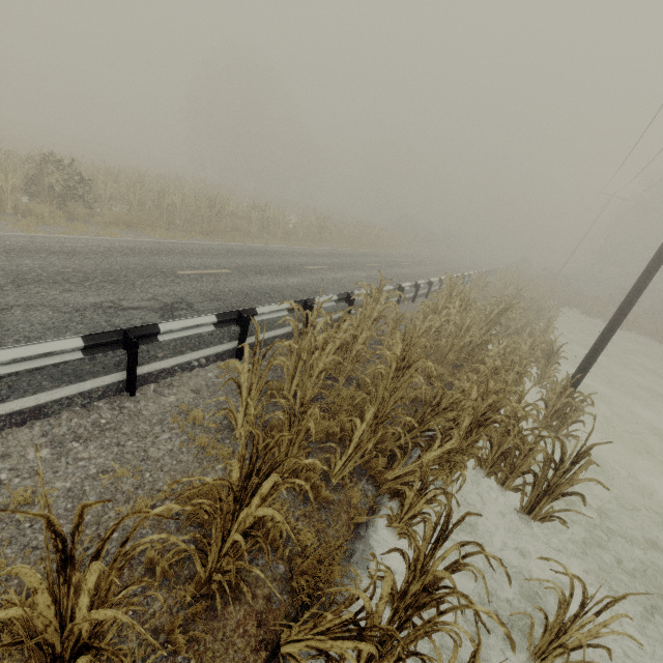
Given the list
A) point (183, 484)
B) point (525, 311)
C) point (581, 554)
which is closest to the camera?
point (183, 484)

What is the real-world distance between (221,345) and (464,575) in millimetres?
5205

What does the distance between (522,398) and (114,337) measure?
6.83 metres

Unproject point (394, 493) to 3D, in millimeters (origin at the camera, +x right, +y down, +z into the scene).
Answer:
(860, 2226, 4551)

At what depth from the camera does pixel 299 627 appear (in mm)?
2742

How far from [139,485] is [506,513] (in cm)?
539

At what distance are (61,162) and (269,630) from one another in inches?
619

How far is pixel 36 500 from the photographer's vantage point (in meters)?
3.05

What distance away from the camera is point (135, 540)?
3045 mm

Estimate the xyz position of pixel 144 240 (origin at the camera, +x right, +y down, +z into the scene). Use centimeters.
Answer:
(-643, -312, 1140)

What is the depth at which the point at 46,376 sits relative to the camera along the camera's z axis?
14.2ft

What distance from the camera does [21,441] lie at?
3.58 metres

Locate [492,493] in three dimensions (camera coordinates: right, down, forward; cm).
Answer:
(272, 273, 559)

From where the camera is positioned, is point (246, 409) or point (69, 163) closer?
point (246, 409)

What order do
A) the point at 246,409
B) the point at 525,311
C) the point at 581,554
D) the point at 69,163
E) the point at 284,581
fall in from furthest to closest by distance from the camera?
the point at 525,311 → the point at 69,163 → the point at 581,554 → the point at 246,409 → the point at 284,581

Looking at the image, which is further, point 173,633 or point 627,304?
point 627,304

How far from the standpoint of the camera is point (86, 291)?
6.59 metres

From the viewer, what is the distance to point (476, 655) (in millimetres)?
2164

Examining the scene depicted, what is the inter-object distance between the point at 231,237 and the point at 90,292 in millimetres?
10731

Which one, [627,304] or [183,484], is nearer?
[183,484]

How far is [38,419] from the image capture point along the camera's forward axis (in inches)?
152

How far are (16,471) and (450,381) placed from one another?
8.12 meters
